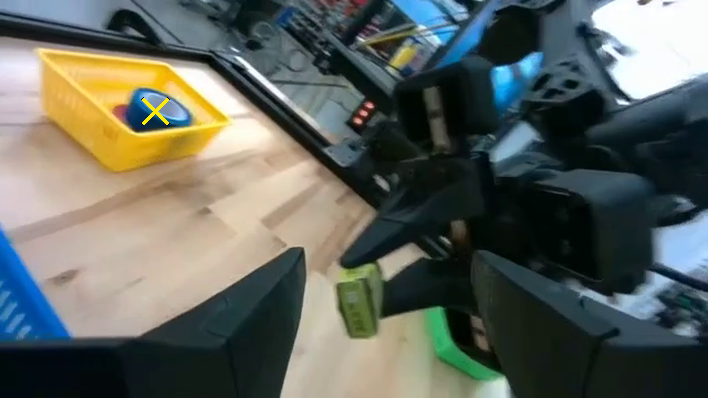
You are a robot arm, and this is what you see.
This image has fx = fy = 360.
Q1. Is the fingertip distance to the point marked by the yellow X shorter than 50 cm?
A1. yes

